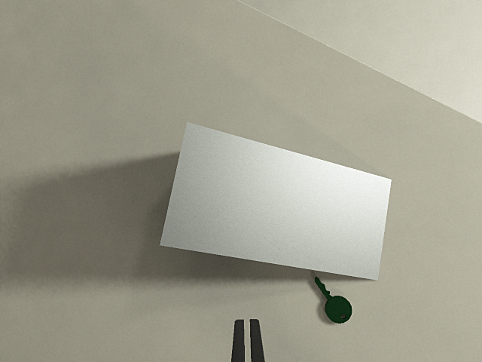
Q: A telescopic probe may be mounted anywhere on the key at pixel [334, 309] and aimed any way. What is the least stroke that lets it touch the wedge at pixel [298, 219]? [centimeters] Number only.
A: 0.7
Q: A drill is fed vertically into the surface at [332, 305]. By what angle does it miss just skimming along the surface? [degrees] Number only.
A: 90
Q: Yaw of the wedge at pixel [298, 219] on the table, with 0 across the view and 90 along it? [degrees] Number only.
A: 11
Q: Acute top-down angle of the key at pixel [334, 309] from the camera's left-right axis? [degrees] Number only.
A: 37
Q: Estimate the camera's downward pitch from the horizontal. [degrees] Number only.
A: 81
